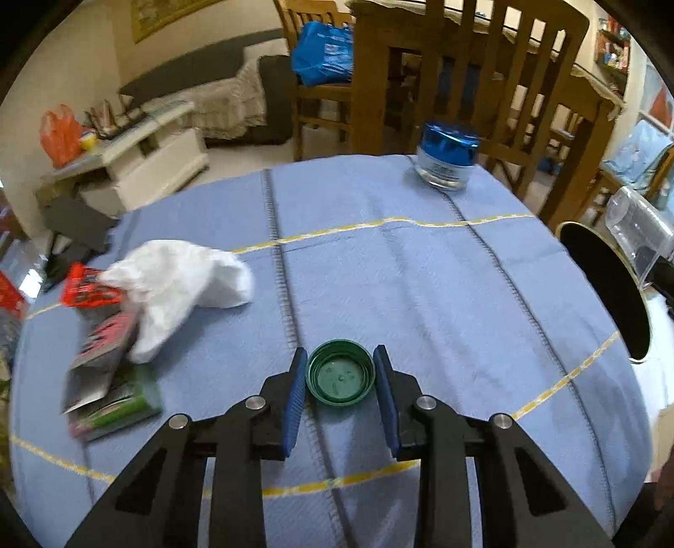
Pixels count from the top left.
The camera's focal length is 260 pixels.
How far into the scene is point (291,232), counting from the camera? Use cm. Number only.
18.8
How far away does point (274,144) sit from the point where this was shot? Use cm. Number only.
132.4
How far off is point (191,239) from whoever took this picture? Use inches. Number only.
7.4
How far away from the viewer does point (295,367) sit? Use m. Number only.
0.099
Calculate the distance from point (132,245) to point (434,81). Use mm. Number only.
692
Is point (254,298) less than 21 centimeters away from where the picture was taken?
yes
